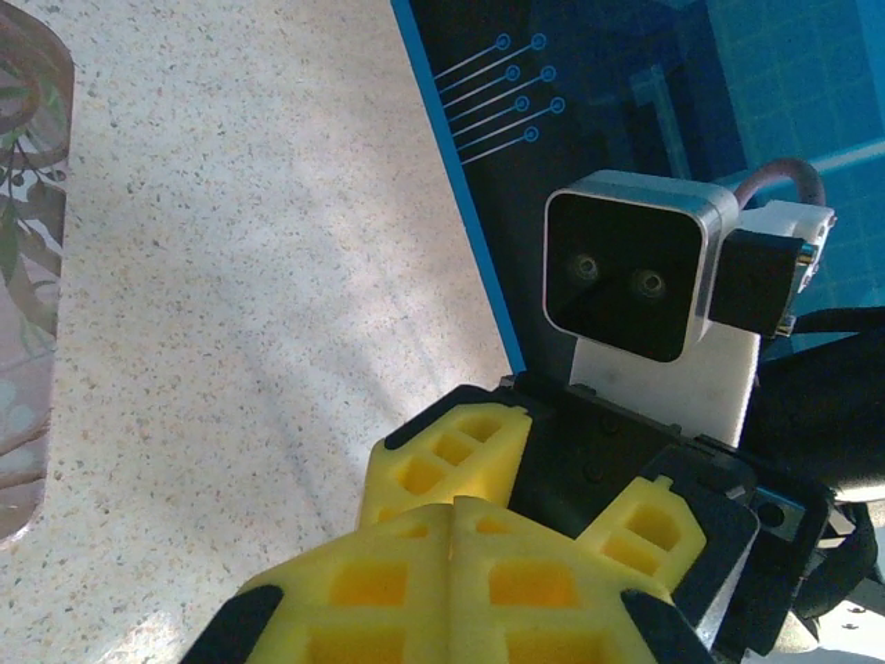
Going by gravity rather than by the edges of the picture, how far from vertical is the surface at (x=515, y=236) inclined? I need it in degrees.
1 deg.
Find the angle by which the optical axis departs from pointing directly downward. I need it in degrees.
59 deg.
